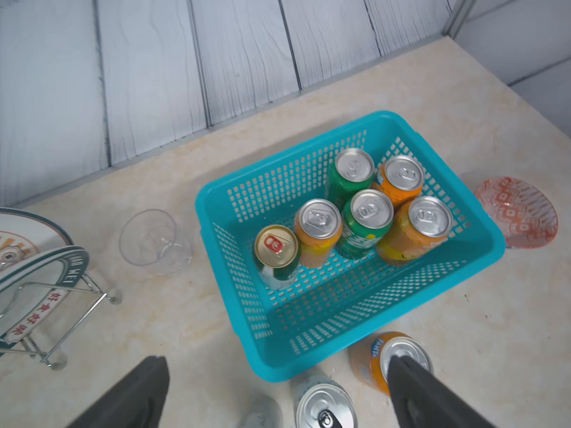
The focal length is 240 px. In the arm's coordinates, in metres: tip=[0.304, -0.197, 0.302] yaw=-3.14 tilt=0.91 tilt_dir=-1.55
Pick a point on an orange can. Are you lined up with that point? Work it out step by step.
Orange can: at (423, 220)
Spot straight below the gripper: (275, 351)
Gap right in the image ≈ 0.186 m
Gap up in the image ≈ 0.136 m
Image right, in the arm's axes = (cos(yaw), sin(yaw)) = (cos(-3.14), sin(-3.14)) = (-1.000, -0.002)
Image up, in the arm's axes = (-sin(yaw), cos(yaw)) = (0.002, -1.000)
Move = gap right × image right + gap up × image up = 0.186 × (-1.000, -0.002) + 0.136 × (0.002, -1.000) = (-0.186, -0.136) m
Goal = tip + move = (0.304, -0.197) + (-0.186, -0.136) = (0.118, -0.333) m
Length of the move = √((-0.186)² + (-0.136)²) = 0.230 m
Lined up (within 0.02 m)? 0.230 ≥ 0.02, so no
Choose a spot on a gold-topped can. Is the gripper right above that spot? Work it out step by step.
Gold-topped can: at (275, 247)
Spot straight below the gripper: (275, 351)
Gap right in the image ≈ 0.003 m
Gap up in the image ≈ 0.108 m
Image right, in the arm's axes = (cos(yaw), sin(yaw)) = (cos(-3.14), sin(-3.14)) = (-1.000, -0.002)
Image up, in the arm's axes = (-sin(yaw), cos(yaw)) = (0.002, -1.000)
Move = gap right × image right + gap up × image up = 0.003 × (-1.000, -0.002) + 0.108 × (0.002, -1.000) = (-0.003, -0.108) m
Goal = tip + move = (0.304, -0.197) + (-0.003, -0.108) = (0.301, -0.305) m
Length of the move = √((-0.003)² + (-0.108)²) = 0.108 m
Lined up (within 0.02 m)? 0.108 ≥ 0.02, so no
